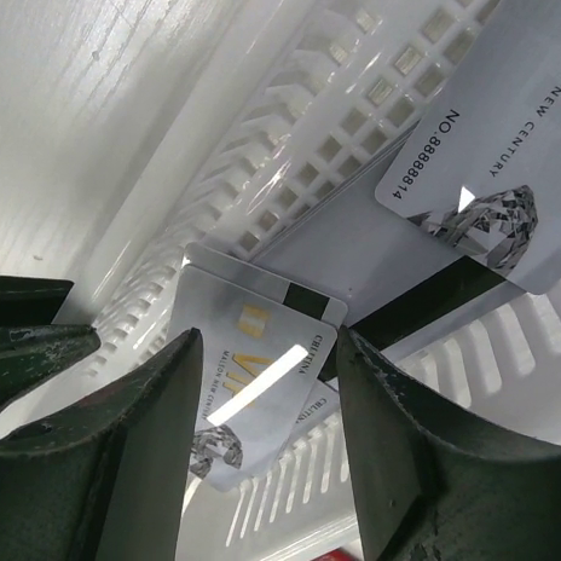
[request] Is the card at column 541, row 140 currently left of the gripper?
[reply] No
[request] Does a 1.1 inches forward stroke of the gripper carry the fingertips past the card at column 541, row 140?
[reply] Yes
